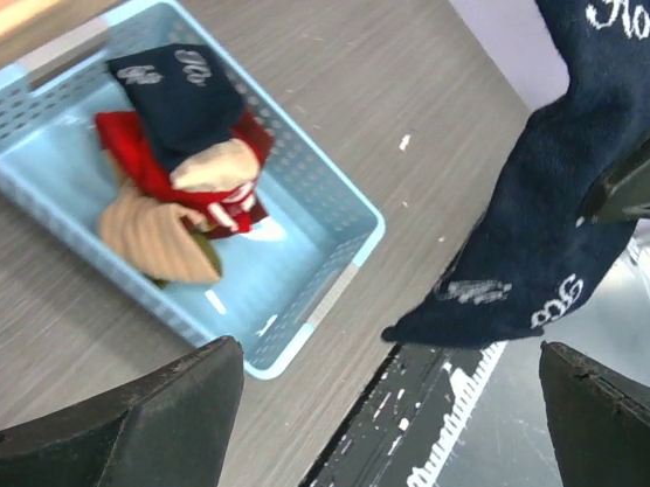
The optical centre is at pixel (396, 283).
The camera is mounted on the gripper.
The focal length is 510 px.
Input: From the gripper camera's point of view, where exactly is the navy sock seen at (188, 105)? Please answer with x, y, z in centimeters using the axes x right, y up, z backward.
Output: (-17.3, 14.7, -41.6)
